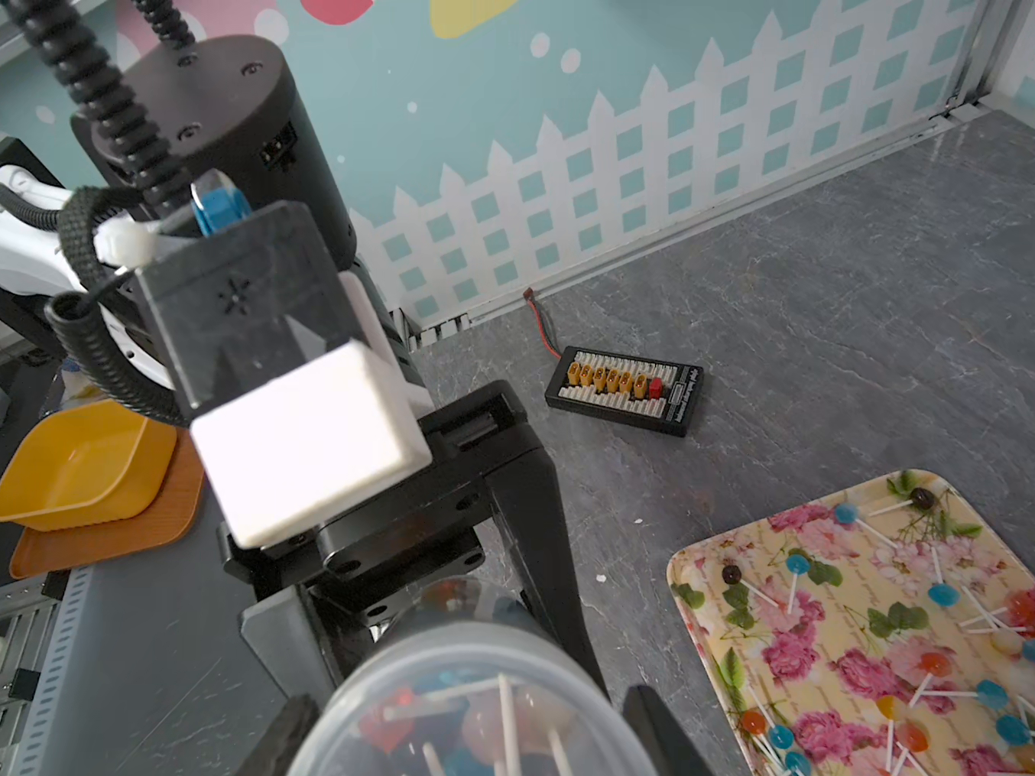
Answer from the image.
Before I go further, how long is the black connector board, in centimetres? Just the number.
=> 14.0
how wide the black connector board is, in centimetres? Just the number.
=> 7.3
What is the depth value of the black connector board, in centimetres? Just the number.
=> 51.6
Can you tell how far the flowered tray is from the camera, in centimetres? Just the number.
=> 36.6
